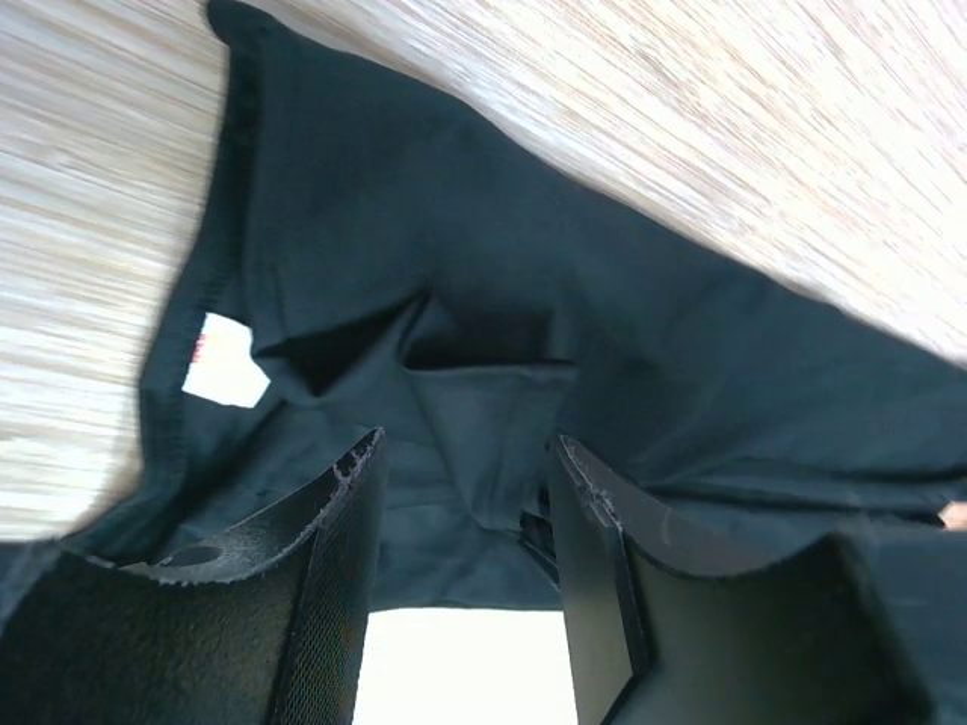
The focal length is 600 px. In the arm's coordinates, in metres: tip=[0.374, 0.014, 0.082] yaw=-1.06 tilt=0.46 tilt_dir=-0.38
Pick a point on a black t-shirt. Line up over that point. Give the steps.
Black t-shirt: at (438, 290)
Where the gripper would land: (407, 324)
Gap right in the image: about 0.012 m
Gap up in the image: about 0.008 m
Image right, in the arm's axes = (cos(yaw), sin(yaw)) = (cos(-1.06), sin(-1.06)) = (0.489, -0.872)
Image up, in the arm's axes = (-sin(yaw), cos(yaw)) = (0.872, 0.489)
Move = gap right * image right + gap up * image up = 0.012 * (0.489, -0.872) + 0.008 * (0.872, 0.489) = (0.013, -0.007) m
New position = tip + move = (0.374, 0.014) + (0.013, -0.007) = (0.387, 0.007) m
Length of the move = sqrt(0.013^2 + (-0.007)^2) = 0.015 m
Already lined up (within 0.02 m)? 0.015 < 0.02, so yes
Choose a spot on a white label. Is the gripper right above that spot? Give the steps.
White label: at (222, 376)
Where the gripper would land: (407, 324)
Gap right in the image: about -0.059 m
Gap up in the image: about -0.012 m
Image right, in the arm's axes = (cos(yaw), sin(yaw)) = (cos(-1.06), sin(-1.06)) = (0.489, -0.872)
Image up, in the arm's axes = (-sin(yaw), cos(yaw)) = (0.872, 0.489)
Move = gap right * image right + gap up * image up = -0.059 * (0.489, -0.872) + (-0.012) * (0.872, 0.489) = (-0.039, 0.046) m
New position = tip + move = (0.374, 0.014) + (-0.039, 0.046) = (0.335, 0.060) m
Length of the move = sqrt((-0.039)^2 + 0.046^2) = 0.060 m
Lined up (within 0.02 m)? 0.060 >= 0.02, so no
